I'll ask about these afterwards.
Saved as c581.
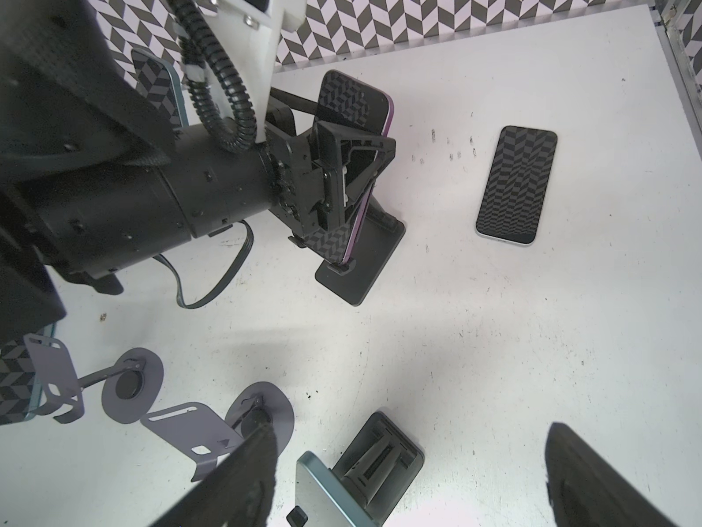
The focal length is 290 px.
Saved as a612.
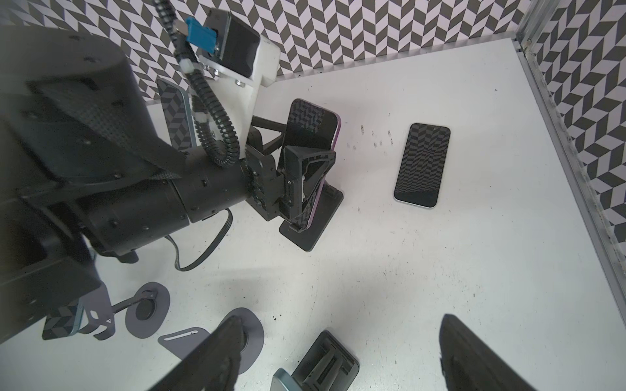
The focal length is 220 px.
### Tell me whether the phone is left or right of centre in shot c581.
Right

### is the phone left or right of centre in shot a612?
Right

